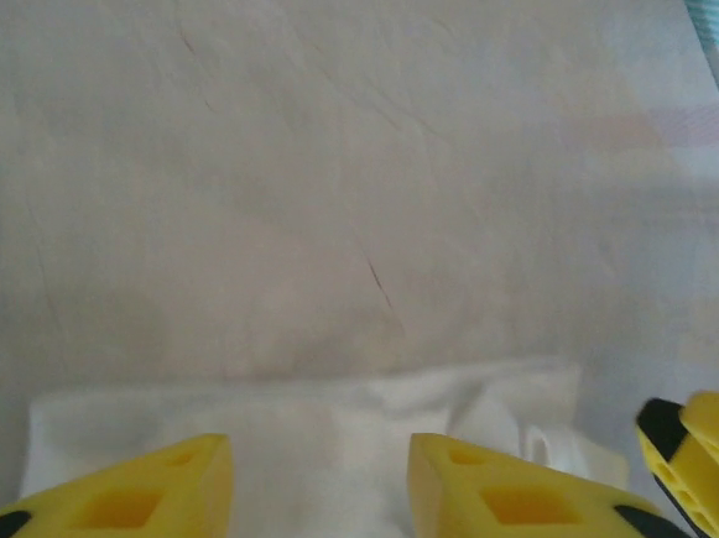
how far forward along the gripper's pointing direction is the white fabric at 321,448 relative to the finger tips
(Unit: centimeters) Around 5.0 cm to go.
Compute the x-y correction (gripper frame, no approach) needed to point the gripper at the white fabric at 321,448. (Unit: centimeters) Go 0.1 cm to the right and 4.8 cm down.
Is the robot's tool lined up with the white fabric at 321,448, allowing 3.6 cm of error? No
